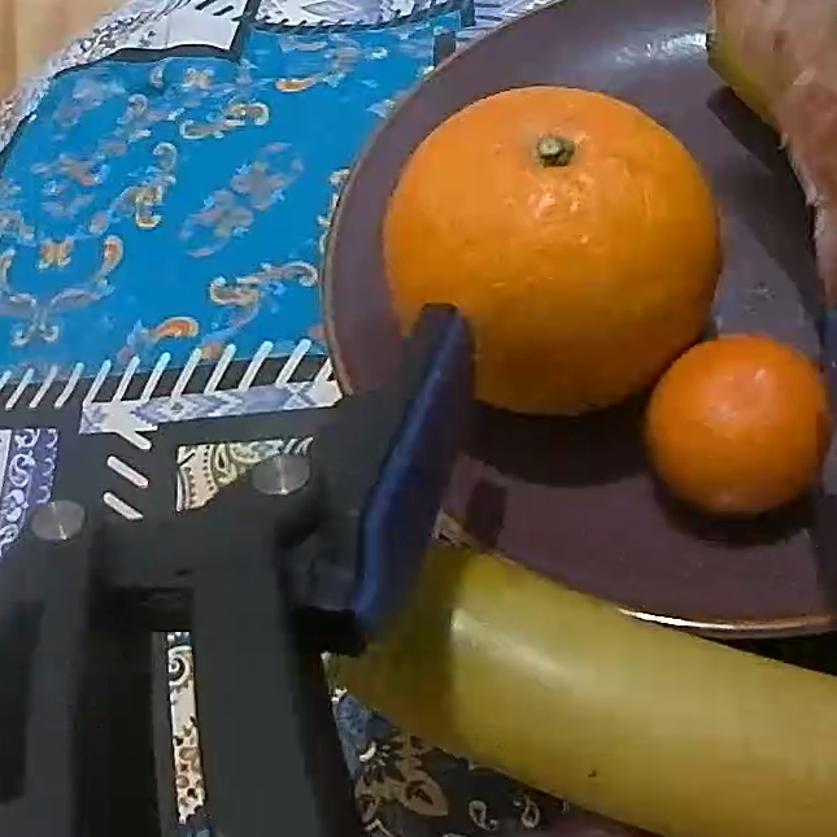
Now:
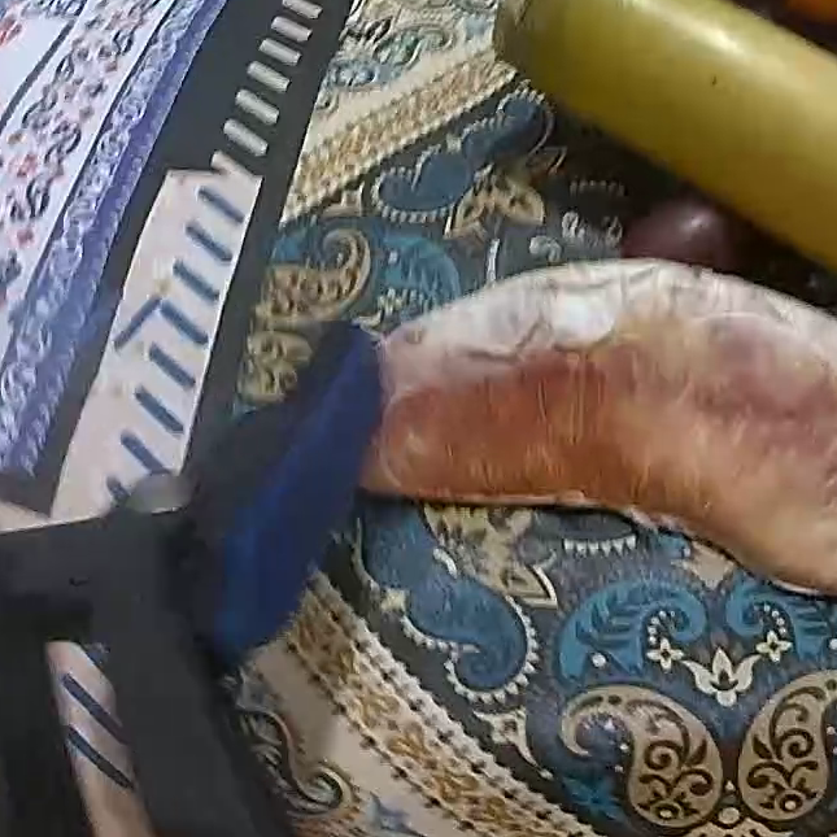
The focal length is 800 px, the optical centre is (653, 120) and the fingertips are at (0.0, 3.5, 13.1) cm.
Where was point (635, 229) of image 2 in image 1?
[553, 827]
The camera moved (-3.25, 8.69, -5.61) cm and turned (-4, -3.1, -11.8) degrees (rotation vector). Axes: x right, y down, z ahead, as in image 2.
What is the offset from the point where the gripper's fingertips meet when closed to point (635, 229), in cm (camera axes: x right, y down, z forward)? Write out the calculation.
Match in image 1: (553, 827)
Lens distortion: too large to triangulate
Depth by eye ≈ 15.5 cm
Right of the camera = (x - centre x) * depth / focal length = (635 - 653) * 15.5 / 800 = -0.3 cm
Down from the camera = (y - centre y) * depth / focal length = (229 - 120) * 15.5 / 800 = 2.1 cm
Offset = (right, down, depth) - fingertips = (-0.3, 2.1, 15.5) - (0.0, 3.5, 13.1) = (-0.3, -1.4, 2.4) cm
Between the fingers? no
